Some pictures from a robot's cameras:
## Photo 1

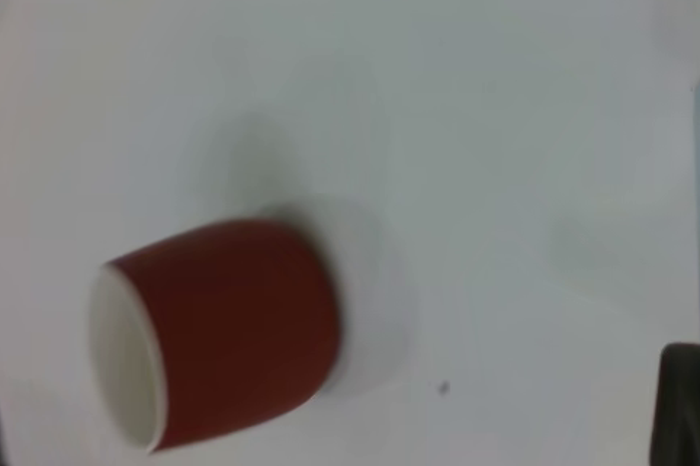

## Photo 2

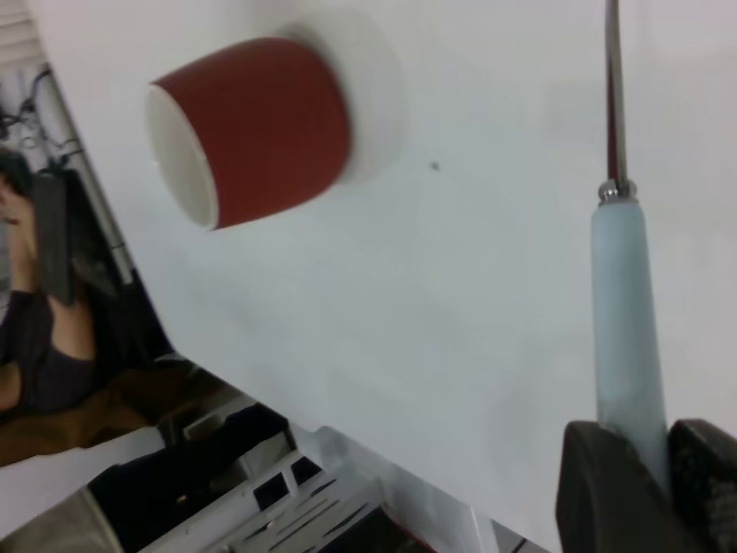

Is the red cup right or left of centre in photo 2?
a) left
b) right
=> a
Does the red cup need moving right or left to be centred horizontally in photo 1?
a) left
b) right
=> b
